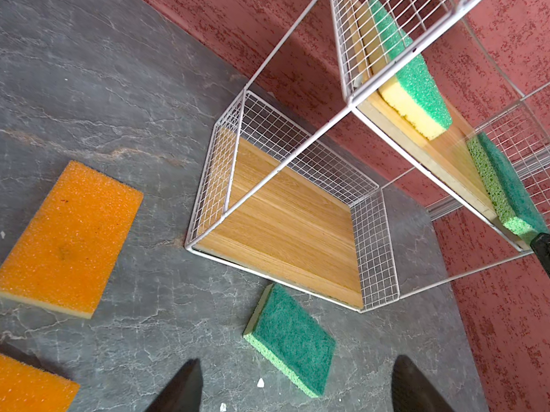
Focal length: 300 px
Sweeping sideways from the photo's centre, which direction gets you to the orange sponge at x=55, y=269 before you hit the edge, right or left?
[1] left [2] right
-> 1
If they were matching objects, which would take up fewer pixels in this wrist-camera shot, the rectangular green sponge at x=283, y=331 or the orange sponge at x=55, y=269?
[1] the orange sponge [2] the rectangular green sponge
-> 2
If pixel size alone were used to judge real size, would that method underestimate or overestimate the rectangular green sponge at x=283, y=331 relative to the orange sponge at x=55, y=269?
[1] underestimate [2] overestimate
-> 1
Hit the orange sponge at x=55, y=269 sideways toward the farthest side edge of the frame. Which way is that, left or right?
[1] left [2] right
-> 2
